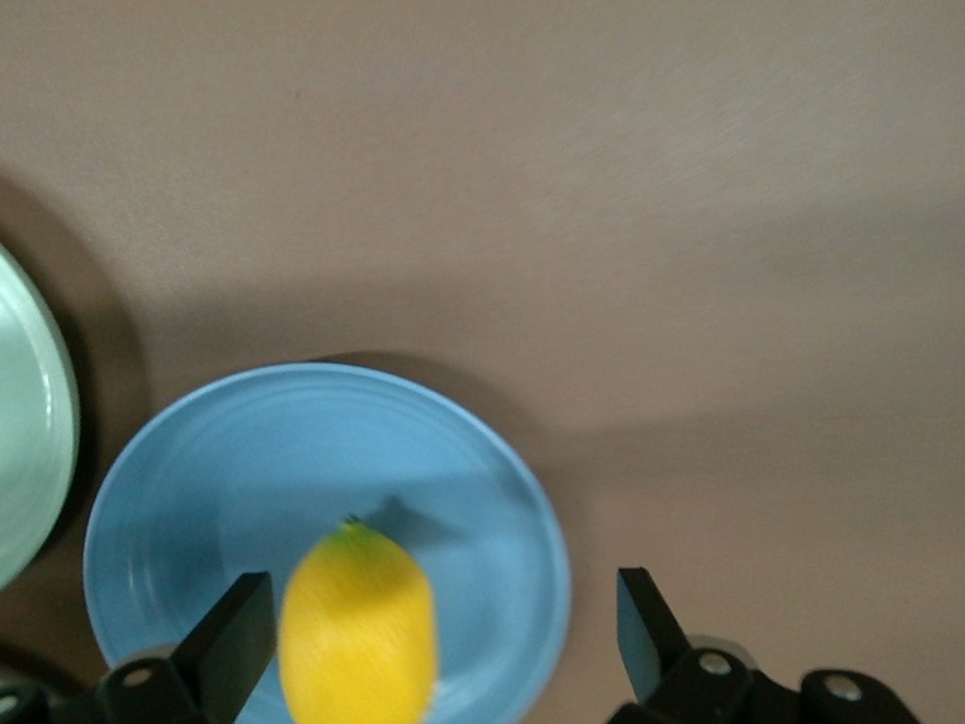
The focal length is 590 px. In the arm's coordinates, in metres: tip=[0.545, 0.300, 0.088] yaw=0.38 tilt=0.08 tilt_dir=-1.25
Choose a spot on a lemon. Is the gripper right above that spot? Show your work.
Lemon: pixel (359, 625)
Going straight down, the gripper lands at: (459, 467)
Error right in the picture: about -0.034 m
Error up in the picture: about -0.041 m
Picture right, in the arm's axes = (cos(yaw), sin(yaw)) = (cos(0.38), sin(0.38)) = (0.929, 0.371)
Picture up, in the arm's axes = (-sin(yaw), cos(yaw)) = (-0.371, 0.929)
Move = error right * picture right + error up * picture up = -0.034 * (0.929, 0.371) + (-0.041) * (-0.371, 0.929) = (-0.016, -0.051) m
Goal = tip + move = (0.545, 0.300) + (-0.016, -0.051) = (0.529, 0.249) m
Distance to move = sqrt((-0.016)^2 + (-0.051)^2) = 0.053 m
Lined up (within 0.02 m)? 0.053 >= 0.02, so no
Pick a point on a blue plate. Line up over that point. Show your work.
Blue plate: pixel (183, 483)
Going straight down, the gripper lands at: (459, 467)
Error right in the picture: about -0.117 m
Error up in the picture: about -0.006 m
Picture right, in the arm's axes = (cos(yaw), sin(yaw)) = (cos(0.38), sin(0.38)) = (0.929, 0.371)
Picture up, in the arm's axes = (-sin(yaw), cos(yaw)) = (-0.371, 0.929)
Move = error right * picture right + error up * picture up = -0.117 * (0.929, 0.371) + (-0.006) * (-0.371, 0.929) = (-0.106, -0.049) m
Goal = tip + move = (0.545, 0.300) + (-0.106, -0.049) = (0.439, 0.251) m
Distance to move = sqrt((-0.106)^2 + (-0.049)^2) = 0.117 m
Already lined up (within 0.02 m)? 0.117 >= 0.02, so no
